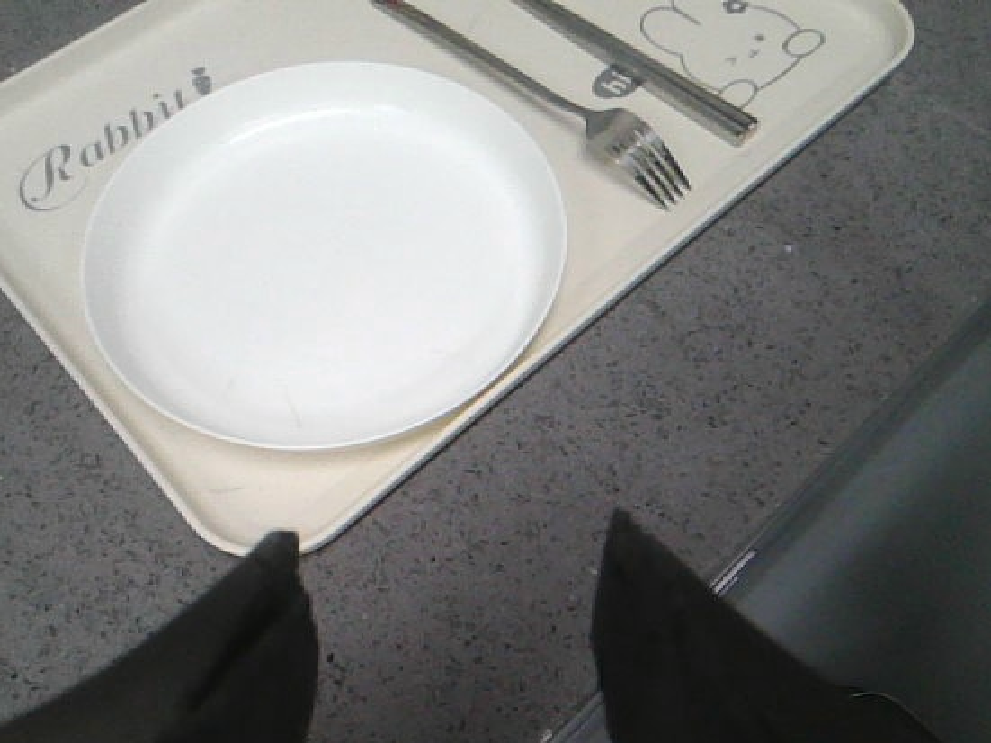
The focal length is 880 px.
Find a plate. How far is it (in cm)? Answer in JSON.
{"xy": [322, 256], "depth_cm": 35.2}
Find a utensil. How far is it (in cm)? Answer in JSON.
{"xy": [623, 139], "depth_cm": 35.6}
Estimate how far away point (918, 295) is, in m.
0.336
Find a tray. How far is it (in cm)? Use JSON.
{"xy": [15, 170], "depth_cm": 38.3}
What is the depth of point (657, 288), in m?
0.343
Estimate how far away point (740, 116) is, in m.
0.377
